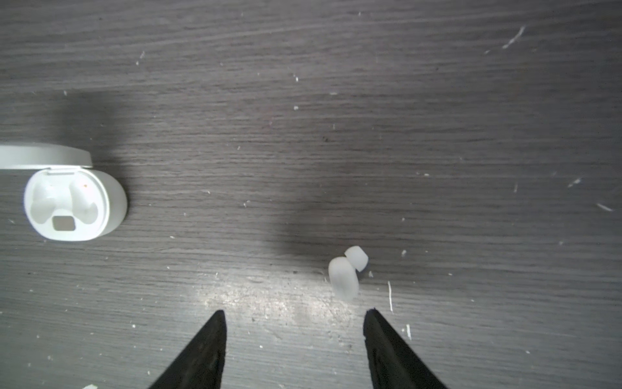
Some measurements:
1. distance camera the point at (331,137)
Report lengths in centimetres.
Roughly 12.1 centimetres from the viewpoint.
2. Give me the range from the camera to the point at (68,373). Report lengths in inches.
Roughly 6.4 inches.
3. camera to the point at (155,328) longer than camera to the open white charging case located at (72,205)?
yep
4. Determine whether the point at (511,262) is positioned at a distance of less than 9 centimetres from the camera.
nope
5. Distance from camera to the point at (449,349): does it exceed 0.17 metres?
nope
